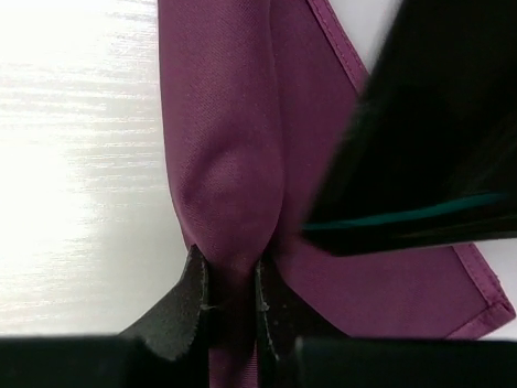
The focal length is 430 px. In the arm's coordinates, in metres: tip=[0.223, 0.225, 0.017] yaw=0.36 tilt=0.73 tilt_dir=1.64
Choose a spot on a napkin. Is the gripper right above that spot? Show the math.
Napkin: at (221, 100)
Spot straight below the gripper: (234, 260)
Gap right in the image ~ -0.007 m
Gap up in the image ~ 0.053 m
Image right, in the arm's axes = (cos(yaw), sin(yaw)) = (cos(0.36), sin(0.36)) = (0.936, 0.352)
Image up, in the arm's axes = (-sin(yaw), cos(yaw)) = (-0.352, 0.936)
Move = gap right * image right + gap up * image up = -0.007 * (0.936, 0.352) + 0.053 * (-0.352, 0.936) = (-0.025, 0.047) m
Goal = tip + move = (0.223, 0.225) + (-0.025, 0.047) = (0.198, 0.272) m
Distance to move = sqrt((-0.025)**2 + 0.047**2) = 0.053 m
Lined up (within 0.02 m)? 0.053 >= 0.02, so no
